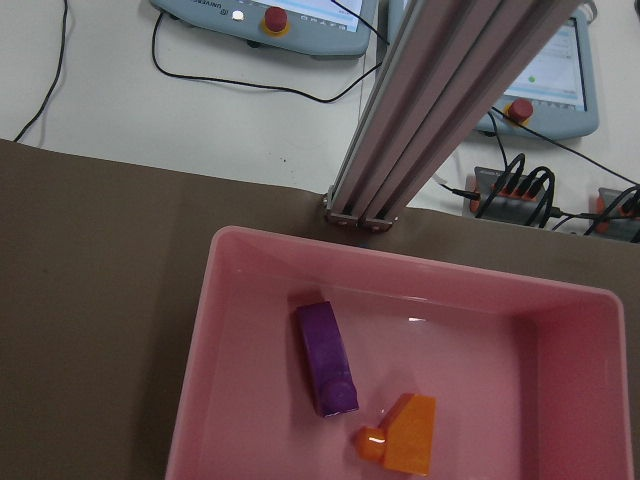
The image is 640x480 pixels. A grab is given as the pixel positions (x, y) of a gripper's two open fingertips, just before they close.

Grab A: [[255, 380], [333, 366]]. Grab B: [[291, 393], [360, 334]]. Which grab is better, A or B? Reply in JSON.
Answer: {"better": "B", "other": "slips"}

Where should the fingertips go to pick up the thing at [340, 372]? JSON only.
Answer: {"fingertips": [[294, 362], [355, 349]]}

